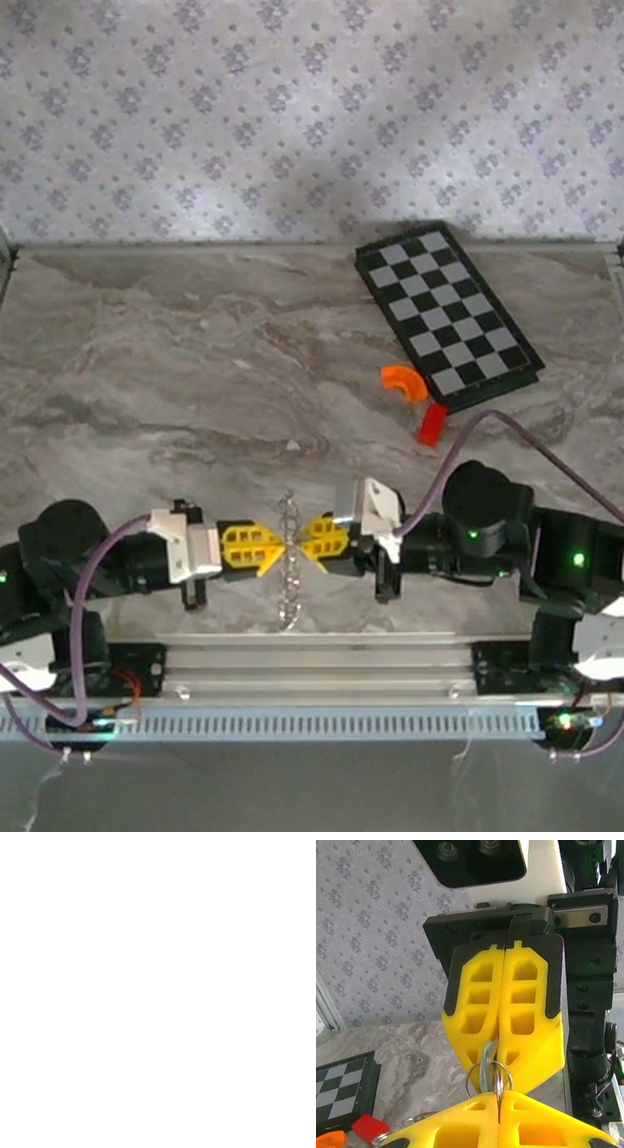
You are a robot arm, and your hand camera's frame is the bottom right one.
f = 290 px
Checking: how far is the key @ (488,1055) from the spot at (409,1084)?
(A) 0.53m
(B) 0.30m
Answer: (A) 0.53m
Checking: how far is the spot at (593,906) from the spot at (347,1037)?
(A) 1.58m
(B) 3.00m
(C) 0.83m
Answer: (C) 0.83m
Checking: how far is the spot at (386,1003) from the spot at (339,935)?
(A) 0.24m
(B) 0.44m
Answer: (A) 0.24m
